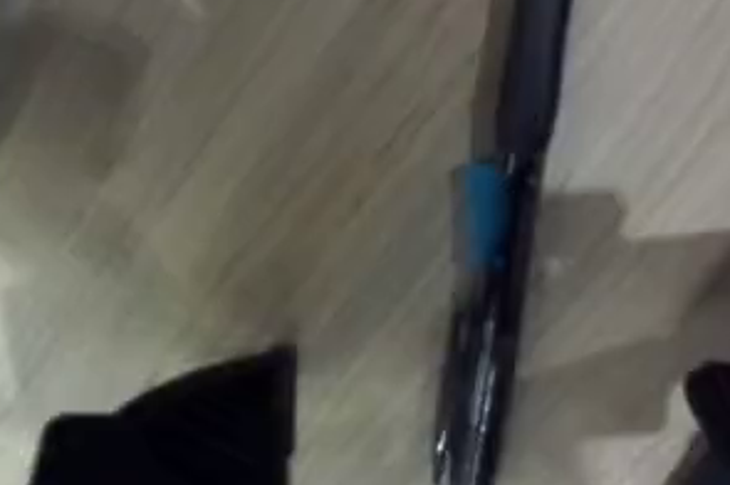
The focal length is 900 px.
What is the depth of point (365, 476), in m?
0.223
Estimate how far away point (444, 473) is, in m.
0.223
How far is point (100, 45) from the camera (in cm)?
16.6
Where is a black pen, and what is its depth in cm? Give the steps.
Pixel: (503, 176)
Edge pixels: (465, 190), (541, 202)
Apparent size = sqrt((541 - 465)^2 + (202 - 190)^2) = 77 px
Physical size: about 1.6 cm
Depth = focal length * physical size / apparent size = 900 * 1.6 / 77 = 18.7 cm
